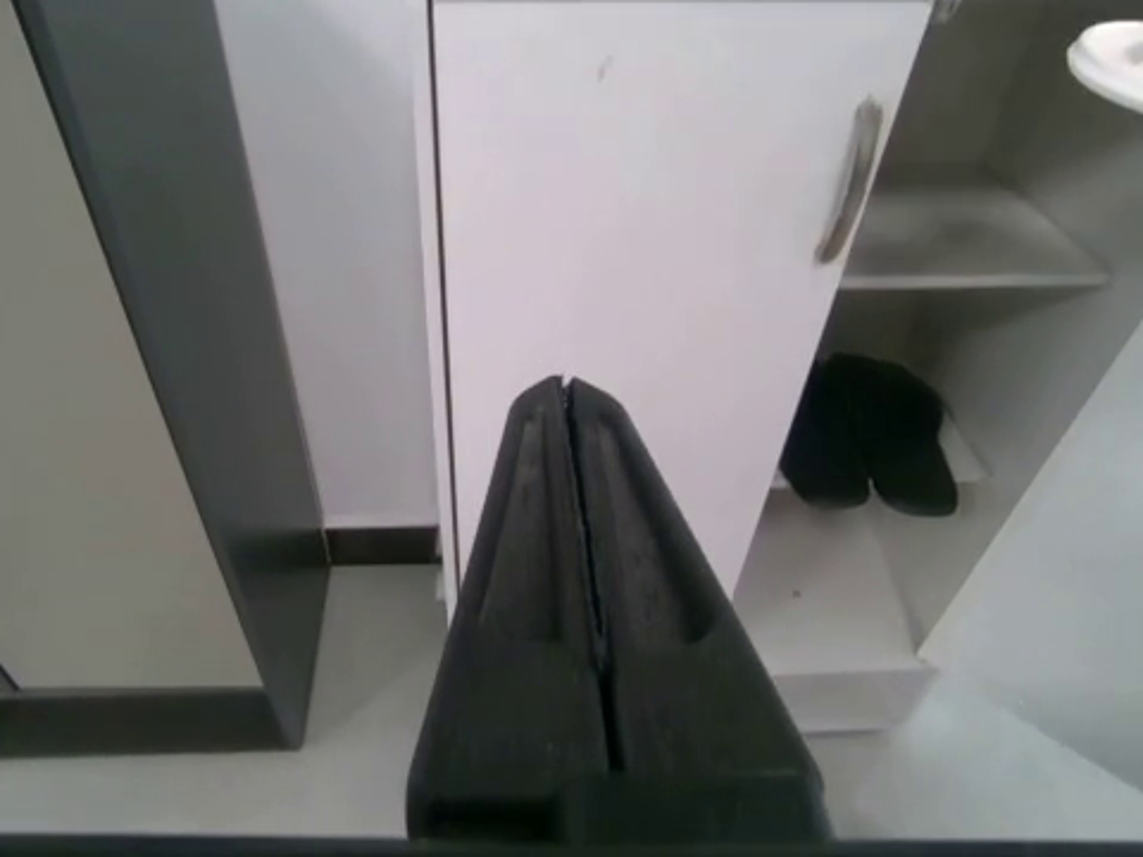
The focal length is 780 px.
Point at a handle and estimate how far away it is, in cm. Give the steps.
Location: (867, 117)
Endpoints: (831, 261), (875, 103)
Size in the image = sqrt((875 - 831)^2 + (261 - 103)^2) = 164 px
True size: about 8.0 cm
Depth = focal length * true size / size in the image = 780 * 8.0 / 164 = 38.0 cm
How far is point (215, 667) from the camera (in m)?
0.642
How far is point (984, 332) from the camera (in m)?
0.600
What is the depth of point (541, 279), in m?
0.420
